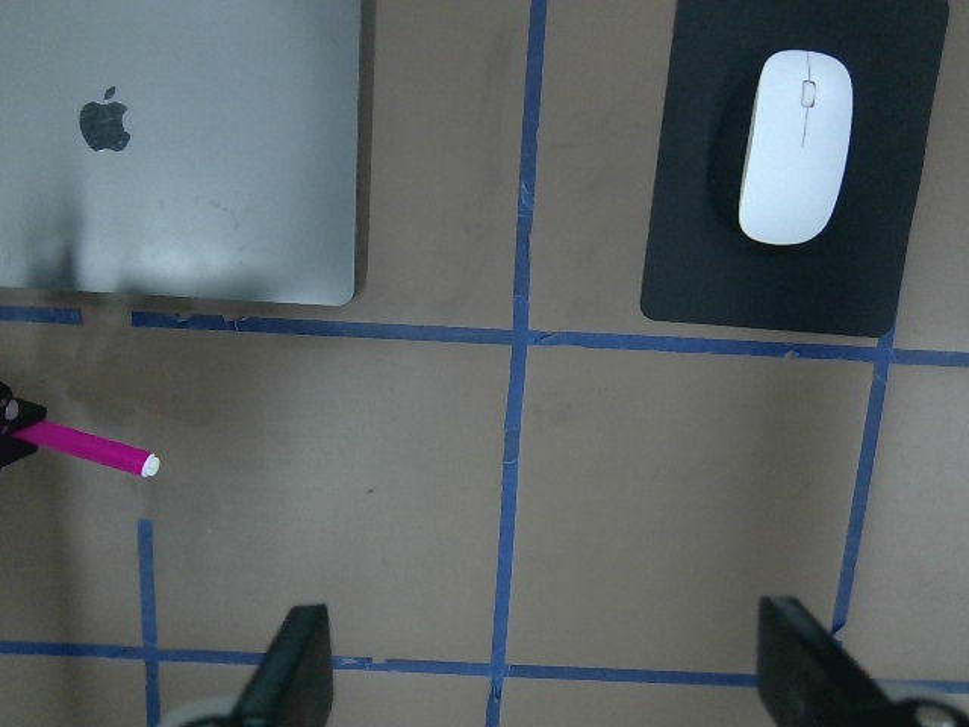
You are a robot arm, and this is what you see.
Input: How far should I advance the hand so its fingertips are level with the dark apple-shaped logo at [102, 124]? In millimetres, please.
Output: 283 mm
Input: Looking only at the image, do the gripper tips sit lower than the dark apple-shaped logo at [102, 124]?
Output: Yes
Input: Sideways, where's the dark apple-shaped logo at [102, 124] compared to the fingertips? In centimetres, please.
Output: Left 24.5 cm
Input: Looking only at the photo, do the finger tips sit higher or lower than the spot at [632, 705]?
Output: Higher
